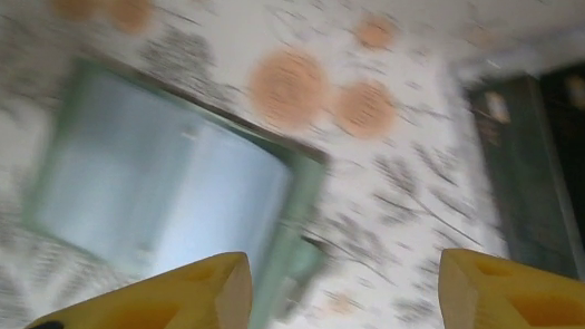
In which direction and by how much should the end effector translate sideways to align with the holder located at (169,177)?
a) 9 cm left
b) 9 cm right
Answer: a
Lateral offset, tool tip to the cards located at (231,183)?
a) 6 cm left
b) 6 cm right
Answer: a
if the hand moves 9 cm straight ahead, does it still fall short of the holder located at (169,177)
a) Yes
b) No
Answer: a
Suppose you drive the end effector forward by 7 cm. Would you still come up short of the cards located at (231,183)?
a) Yes
b) No
Answer: a
